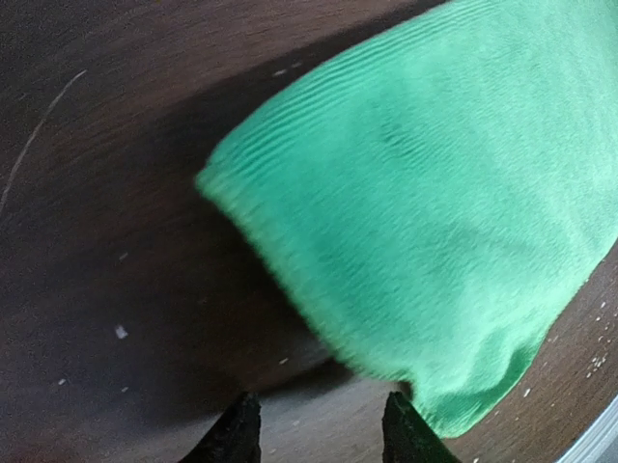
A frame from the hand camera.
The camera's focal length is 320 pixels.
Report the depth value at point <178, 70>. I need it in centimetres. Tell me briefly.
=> The range from the camera to point <178, 70> is 7.5 centimetres.
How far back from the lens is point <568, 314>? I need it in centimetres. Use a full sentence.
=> From the viewpoint of this photo, point <568, 314> is 14.1 centimetres away.
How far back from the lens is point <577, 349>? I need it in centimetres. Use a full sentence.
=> As far as I can tell, point <577, 349> is 15.4 centimetres from the camera.
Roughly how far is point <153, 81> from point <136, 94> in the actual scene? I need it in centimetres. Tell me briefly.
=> The distance separating point <153, 81> and point <136, 94> is roughly 0.6 centimetres.
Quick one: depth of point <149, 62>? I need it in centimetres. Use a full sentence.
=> Seen from the camera, point <149, 62> lies at a depth of 7.2 centimetres.
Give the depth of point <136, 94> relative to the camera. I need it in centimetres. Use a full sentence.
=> The estimated depth of point <136, 94> from the camera is 7.3 centimetres.
